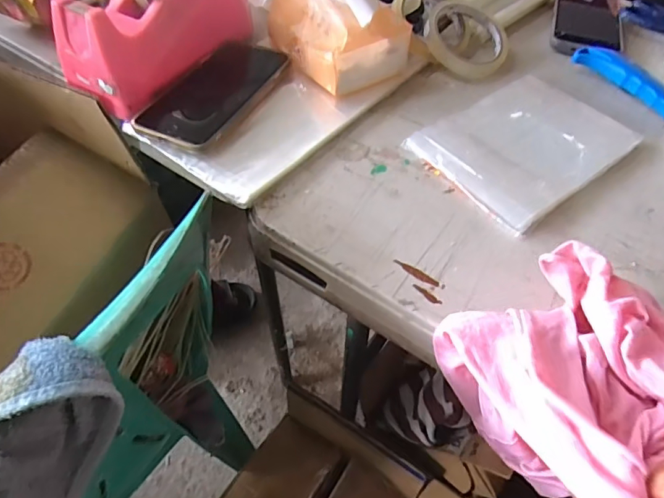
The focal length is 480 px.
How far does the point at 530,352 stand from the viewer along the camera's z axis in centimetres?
26.3

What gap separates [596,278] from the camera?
0.912ft

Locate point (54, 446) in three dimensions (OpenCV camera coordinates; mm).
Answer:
(-142, 101, 257)

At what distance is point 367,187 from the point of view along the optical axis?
0.40 meters

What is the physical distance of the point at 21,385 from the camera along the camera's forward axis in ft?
0.79

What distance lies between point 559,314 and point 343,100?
28.8 centimetres

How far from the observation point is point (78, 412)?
0.847 feet

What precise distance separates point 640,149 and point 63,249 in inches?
21.81

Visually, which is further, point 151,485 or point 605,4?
point 151,485

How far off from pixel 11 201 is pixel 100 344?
295 millimetres

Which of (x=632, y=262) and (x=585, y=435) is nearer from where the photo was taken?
(x=585, y=435)

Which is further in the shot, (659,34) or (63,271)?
(659,34)

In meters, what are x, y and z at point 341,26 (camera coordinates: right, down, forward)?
(0.010, -0.209, 0.450)

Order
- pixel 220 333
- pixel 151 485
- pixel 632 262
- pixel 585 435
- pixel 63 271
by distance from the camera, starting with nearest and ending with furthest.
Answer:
1. pixel 585 435
2. pixel 632 262
3. pixel 63 271
4. pixel 151 485
5. pixel 220 333

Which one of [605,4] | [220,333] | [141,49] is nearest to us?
[141,49]

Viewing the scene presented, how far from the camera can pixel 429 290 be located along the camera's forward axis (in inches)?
13.30

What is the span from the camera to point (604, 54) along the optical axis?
1.625ft

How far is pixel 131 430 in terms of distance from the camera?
0.46 metres

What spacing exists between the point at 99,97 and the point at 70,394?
294 mm

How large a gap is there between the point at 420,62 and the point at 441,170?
0.17m

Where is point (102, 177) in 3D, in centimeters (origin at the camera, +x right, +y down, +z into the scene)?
(-24.5, -7.7, 52.6)

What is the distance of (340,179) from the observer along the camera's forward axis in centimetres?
40.7

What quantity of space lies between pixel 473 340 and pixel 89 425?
22.1 cm
